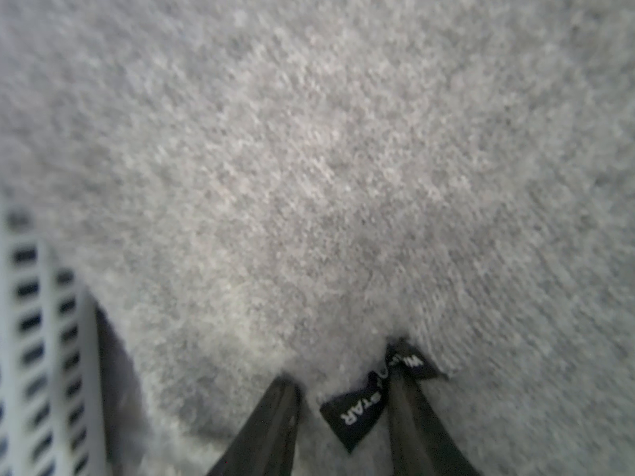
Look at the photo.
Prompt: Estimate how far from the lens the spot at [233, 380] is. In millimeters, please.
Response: 92 millimeters

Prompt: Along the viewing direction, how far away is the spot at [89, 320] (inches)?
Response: 3.9 inches

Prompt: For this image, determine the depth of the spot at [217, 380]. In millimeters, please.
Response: 93 millimeters

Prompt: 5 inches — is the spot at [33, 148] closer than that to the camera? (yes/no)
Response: yes

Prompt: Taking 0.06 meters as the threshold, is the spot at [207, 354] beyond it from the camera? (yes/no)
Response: yes

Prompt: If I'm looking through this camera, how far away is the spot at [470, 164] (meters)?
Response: 0.070 meters

